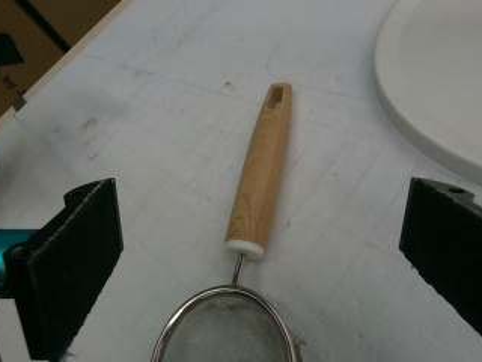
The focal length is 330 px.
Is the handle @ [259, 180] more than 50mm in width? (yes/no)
No.

